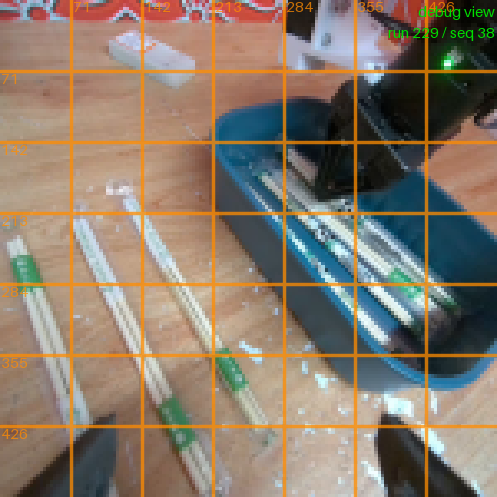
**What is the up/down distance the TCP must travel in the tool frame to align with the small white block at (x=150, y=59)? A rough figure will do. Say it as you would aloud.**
five inches up

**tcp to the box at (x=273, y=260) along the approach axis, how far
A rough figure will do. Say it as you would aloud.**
five inches

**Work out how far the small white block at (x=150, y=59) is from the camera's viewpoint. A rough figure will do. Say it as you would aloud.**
fourteen inches

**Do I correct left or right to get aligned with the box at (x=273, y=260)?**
right

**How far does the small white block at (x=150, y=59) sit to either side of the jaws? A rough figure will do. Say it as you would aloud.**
four inches to the left

